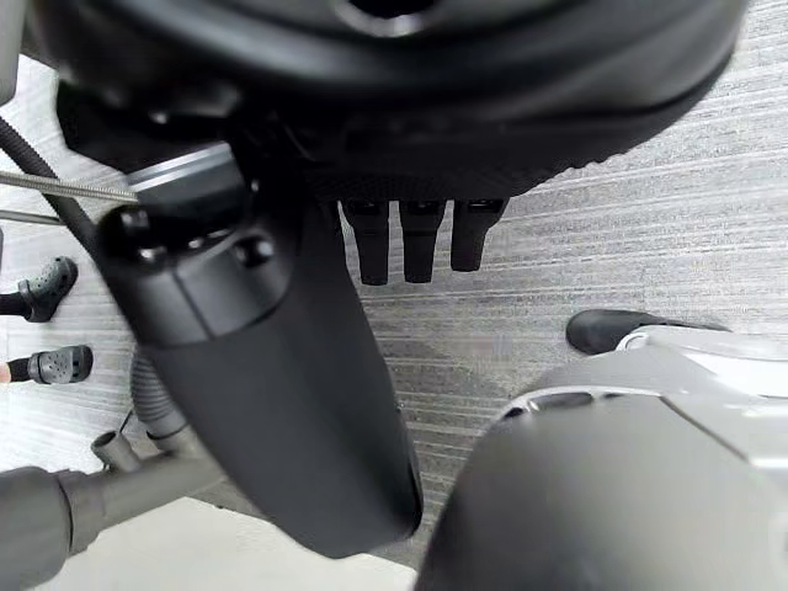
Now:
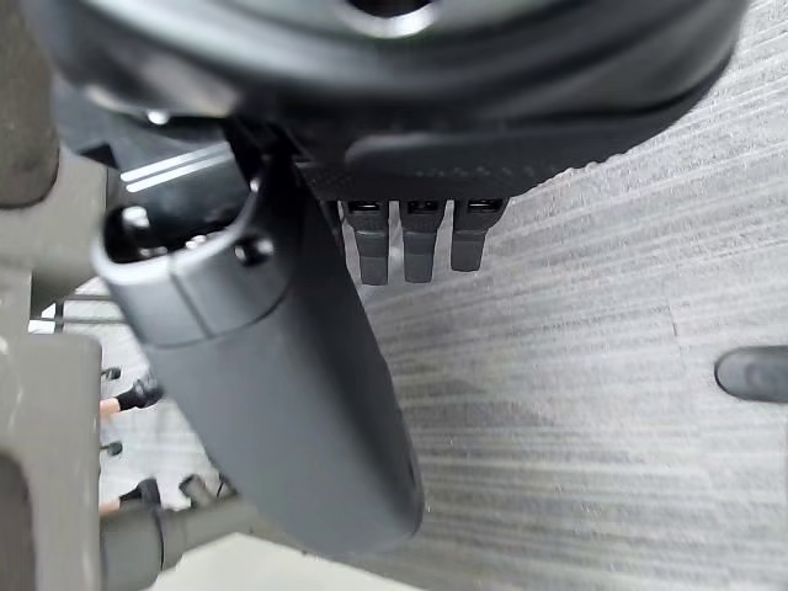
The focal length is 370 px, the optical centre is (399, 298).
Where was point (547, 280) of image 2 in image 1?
[529, 250]
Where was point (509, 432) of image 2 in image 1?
[464, 399]
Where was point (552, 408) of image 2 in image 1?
[512, 379]
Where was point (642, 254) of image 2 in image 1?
[628, 238]
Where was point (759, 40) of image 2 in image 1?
[781, 41]
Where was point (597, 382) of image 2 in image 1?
[561, 359]
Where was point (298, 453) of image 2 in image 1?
moved
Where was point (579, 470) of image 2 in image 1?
hidden
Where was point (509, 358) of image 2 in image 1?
[476, 326]
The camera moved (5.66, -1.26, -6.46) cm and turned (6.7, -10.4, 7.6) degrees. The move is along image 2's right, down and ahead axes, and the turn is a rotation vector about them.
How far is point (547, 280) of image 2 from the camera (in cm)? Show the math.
Match in image 1: (529, 250)
Lens distortion: small
Corrected for the turn = (529, 250) rotated by (-6.7, 10.4, -7.6) degrees = (603, 269)
Parallax in x = 603 - 547 = 56 px
Pixels from centre = 603 - 399 = 204 px
Depth = (focal length * move right - pixels from centre * move ahead) / parallax = (370 * 5.66 - 204 * (-6.46)) / 56 = (2094.2 - (-1317.84)) / 56 = 3412.04 / 56 = 60.9 cm
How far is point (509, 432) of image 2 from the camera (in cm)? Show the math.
Match in image 1: (464, 399)
Lens distortion: small
Corrected for the turn = (464, 399) rotated by (-6.7, 10.4, -7.6) degrees = (558, 439)
Parallax in x = 558 - 509 = 49 px
Pixels from centre = 558 - 399 = 159 px
Depth = (focal length * move right - pixels from centre * move ahead) / parallax = (370 * 5.66 - 159 * (-6.46)) / 49 = (2094.2 - (-1027.14)) / 49 = 3121.34 / 49 = 63.7 cm
